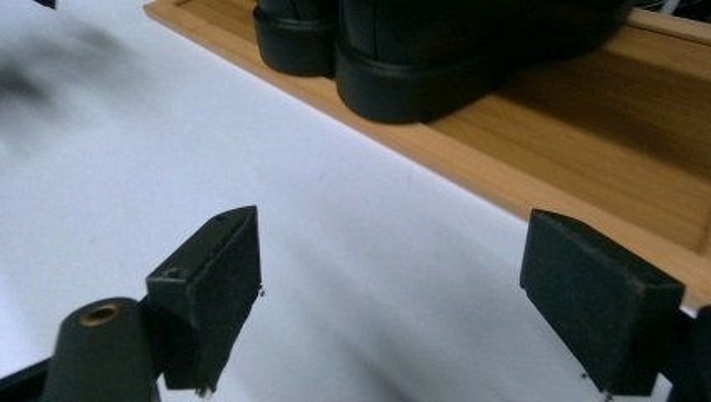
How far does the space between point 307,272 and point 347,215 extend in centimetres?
3.6

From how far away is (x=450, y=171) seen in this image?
193 millimetres

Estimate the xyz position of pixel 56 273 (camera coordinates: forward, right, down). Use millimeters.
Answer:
(181, -149, 37)

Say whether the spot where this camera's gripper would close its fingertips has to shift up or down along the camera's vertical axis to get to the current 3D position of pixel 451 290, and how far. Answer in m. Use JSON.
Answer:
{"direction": "down", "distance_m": 0.033}

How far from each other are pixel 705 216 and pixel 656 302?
157 mm

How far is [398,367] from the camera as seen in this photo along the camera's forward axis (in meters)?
0.14

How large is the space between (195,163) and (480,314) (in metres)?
0.18

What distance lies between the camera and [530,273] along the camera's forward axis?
0.296 ft

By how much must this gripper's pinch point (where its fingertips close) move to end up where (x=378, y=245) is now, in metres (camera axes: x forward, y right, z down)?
(0.063, 0.002, 0.015)

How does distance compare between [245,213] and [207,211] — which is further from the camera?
[207,211]

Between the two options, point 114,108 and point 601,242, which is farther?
point 114,108

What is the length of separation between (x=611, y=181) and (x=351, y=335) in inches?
5.98

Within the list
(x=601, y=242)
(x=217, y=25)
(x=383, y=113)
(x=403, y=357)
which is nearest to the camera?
(x=601, y=242)

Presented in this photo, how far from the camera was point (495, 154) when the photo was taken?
202 mm

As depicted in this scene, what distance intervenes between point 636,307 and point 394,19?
16.1 cm

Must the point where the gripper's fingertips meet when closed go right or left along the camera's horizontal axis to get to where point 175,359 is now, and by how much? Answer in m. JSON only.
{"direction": "left", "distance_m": 0.041}

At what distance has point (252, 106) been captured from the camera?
0.25 metres

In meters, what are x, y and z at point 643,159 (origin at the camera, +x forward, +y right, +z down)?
(0.192, 0.153, -0.022)

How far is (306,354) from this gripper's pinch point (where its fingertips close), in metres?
0.07

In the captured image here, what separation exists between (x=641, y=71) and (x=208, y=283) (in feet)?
0.95

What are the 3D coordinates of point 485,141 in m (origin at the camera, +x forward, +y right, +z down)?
(0.209, 0.075, -0.034)

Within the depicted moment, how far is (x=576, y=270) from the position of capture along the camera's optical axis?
2.94 inches

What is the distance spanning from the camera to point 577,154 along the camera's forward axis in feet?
0.65

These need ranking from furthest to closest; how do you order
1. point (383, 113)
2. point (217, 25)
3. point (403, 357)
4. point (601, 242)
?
point (217, 25) > point (383, 113) > point (403, 357) > point (601, 242)

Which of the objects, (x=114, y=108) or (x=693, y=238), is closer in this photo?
(x=693, y=238)

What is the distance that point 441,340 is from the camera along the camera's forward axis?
14.7 cm

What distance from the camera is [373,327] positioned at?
6.00 inches
